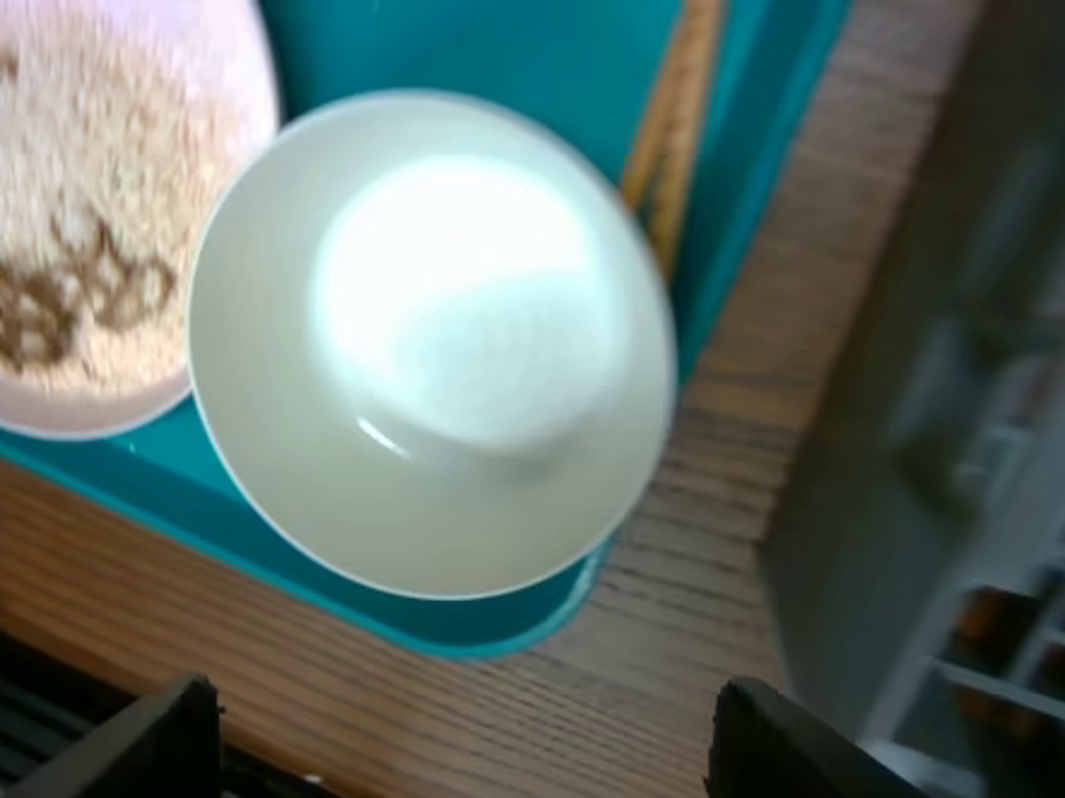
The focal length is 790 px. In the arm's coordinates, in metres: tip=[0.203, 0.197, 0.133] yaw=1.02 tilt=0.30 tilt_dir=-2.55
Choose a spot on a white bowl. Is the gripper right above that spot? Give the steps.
White bowl: at (430, 326)
Going straight down, the gripper lands at: (586, 441)
Gap right in the picture ~ -0.046 m
Gap up in the picture ~ 0.025 m
Picture right, in the arm's axes = (cos(yaw), sin(yaw)) = (cos(1.02), sin(1.02)) = (0.523, 0.852)
Picture up, in the arm's axes = (-sin(yaw), cos(yaw)) = (-0.852, 0.523)
Move = gap right * picture right + gap up * picture up = -0.046 * (0.523, 0.852) + 0.025 * (-0.852, 0.523) = (-0.045, -0.026) m
New position = tip + move = (0.203, 0.197) + (-0.045, -0.026) = (0.158, 0.171) m
Length of the move = sqrt((-0.045)**2 + (-0.026)**2) = 0.052 m
Lined up (within 0.02 m)? 0.052 >= 0.02, so no
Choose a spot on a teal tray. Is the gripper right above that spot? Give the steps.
Teal tray: at (552, 59)
Going straight down, the gripper lands at: (586, 441)
Gap right in the picture ~ -0.017 m
Gap up in the picture ~ 0.092 m
Picture right, in the arm's axes = (cos(yaw), sin(yaw)) = (cos(1.02), sin(1.02)) = (0.523, 0.852)
Picture up, in the arm's axes = (-sin(yaw), cos(yaw)) = (-0.852, 0.523)
Move = gap right * picture right + gap up * picture up = -0.017 * (0.523, 0.852) + 0.092 * (-0.852, 0.523) = (-0.087, 0.034) m
New position = tip + move = (0.203, 0.197) + (-0.087, 0.034) = (0.116, 0.231) m
Length of the move = sqrt((-0.087)**2 + 0.034**2) = 0.093 m
Lined up (within 0.02 m)? 0.093 >= 0.02, so no
